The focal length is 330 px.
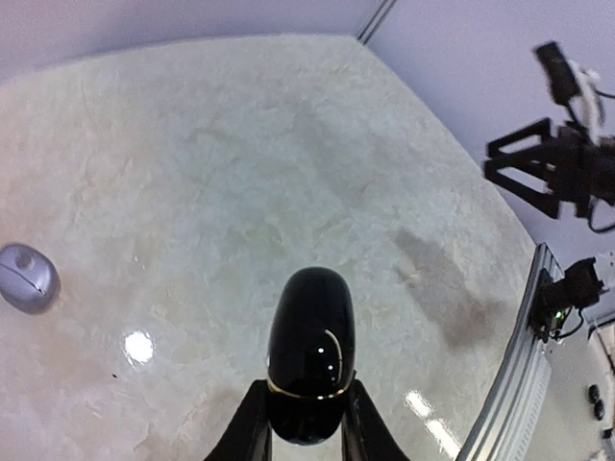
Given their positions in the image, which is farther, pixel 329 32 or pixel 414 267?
pixel 329 32

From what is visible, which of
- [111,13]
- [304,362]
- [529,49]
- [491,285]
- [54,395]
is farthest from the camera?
[529,49]

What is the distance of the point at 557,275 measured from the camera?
648 mm

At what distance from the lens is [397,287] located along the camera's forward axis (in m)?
0.387

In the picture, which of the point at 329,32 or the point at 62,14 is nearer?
the point at 62,14

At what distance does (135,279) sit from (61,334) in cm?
8.3

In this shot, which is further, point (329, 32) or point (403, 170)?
point (329, 32)

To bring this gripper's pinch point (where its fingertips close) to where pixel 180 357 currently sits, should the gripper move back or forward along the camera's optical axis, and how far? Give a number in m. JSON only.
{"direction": "forward", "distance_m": 0.151}

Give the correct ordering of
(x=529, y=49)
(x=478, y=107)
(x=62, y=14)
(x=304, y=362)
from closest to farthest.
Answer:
(x=304, y=362), (x=62, y=14), (x=529, y=49), (x=478, y=107)

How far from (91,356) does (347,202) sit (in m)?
0.337

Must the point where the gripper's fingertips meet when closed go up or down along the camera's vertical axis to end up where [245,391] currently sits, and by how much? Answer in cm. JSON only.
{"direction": "down", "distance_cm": 8.8}

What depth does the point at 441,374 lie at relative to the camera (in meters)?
0.351

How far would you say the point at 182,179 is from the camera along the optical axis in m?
0.328

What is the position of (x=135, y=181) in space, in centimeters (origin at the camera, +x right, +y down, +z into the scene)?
(-17.2, -4.6, 30.2)

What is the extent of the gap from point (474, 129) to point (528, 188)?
0.561 m

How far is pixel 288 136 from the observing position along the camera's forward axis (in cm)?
43.4

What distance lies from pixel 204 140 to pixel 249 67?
7.55 inches

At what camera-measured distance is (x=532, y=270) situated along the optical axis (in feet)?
1.932

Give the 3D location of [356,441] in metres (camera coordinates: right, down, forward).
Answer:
(0.012, 0.051, 0.066)

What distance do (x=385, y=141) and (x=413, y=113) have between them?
181 mm

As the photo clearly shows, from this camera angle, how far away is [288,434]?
0.075 metres

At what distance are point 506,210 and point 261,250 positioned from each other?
604mm

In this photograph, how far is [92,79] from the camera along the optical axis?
334mm

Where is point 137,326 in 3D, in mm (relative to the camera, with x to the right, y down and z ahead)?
(-139, 83, 240)

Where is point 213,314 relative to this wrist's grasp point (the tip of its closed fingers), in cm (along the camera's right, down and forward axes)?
(-8.1, 2.5, 18.3)

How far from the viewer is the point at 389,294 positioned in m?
0.377

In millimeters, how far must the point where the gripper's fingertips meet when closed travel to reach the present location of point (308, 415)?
22
